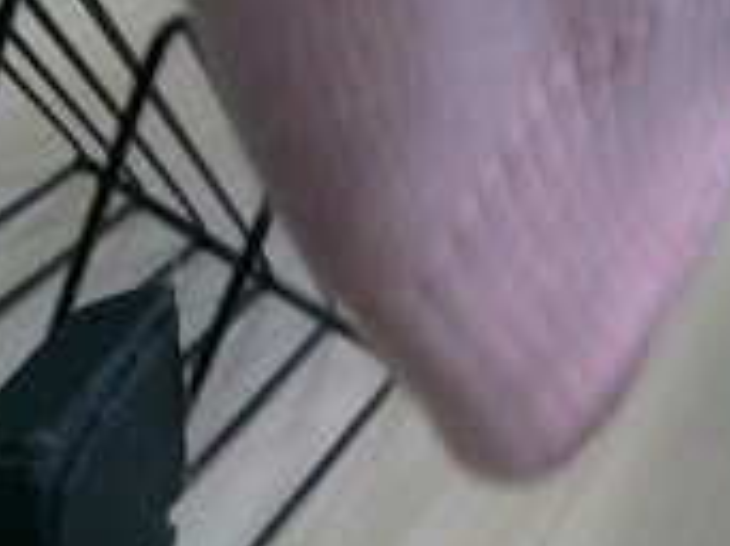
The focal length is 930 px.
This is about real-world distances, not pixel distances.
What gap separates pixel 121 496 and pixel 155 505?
0.010 meters

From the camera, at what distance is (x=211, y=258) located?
1.192 feet

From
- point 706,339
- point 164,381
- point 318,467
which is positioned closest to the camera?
point 164,381

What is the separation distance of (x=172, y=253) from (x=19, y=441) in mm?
299

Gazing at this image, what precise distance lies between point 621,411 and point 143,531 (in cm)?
28.6

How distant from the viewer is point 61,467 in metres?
0.069

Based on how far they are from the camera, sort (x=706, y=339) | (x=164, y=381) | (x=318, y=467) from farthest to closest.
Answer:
(x=706, y=339), (x=318, y=467), (x=164, y=381)

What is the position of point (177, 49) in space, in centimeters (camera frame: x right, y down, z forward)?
(-8.8, -10.5, 44.2)

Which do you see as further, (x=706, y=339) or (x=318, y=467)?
(x=706, y=339)

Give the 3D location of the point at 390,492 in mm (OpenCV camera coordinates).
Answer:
(9, 74, 309)

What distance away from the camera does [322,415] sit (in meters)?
0.324

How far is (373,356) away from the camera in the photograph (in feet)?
1.128

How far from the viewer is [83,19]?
1.467 ft

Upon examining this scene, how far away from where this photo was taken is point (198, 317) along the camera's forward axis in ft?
1.126

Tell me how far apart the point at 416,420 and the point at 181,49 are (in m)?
0.221

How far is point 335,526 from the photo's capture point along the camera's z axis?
0.299 metres

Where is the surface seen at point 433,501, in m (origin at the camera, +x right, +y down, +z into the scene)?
(0.023, 0.077, 0.310)

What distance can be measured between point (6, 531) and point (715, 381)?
1.113 feet

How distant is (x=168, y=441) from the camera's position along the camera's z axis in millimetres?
94

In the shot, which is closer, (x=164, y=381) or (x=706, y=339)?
(x=164, y=381)

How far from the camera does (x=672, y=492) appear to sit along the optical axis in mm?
326

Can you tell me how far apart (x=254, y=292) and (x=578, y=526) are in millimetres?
146
